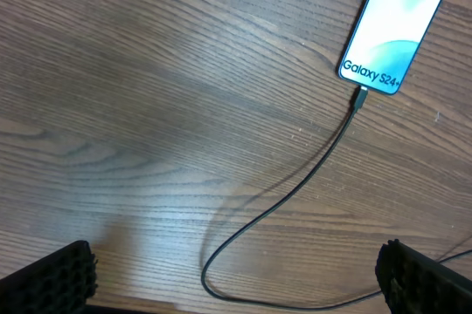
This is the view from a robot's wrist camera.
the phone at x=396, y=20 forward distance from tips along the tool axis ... 23.5 centimetres
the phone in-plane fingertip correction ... 16.2 centimetres right; 7.2 centimetres up
